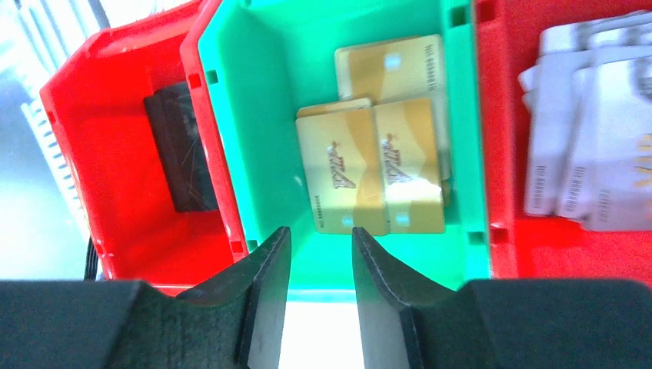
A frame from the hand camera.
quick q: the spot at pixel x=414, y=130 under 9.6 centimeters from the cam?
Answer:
No.
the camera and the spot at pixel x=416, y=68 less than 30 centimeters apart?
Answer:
Yes.
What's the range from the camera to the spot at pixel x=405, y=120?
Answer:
19.8 centimeters.
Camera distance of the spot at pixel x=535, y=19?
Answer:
17.2 centimeters.
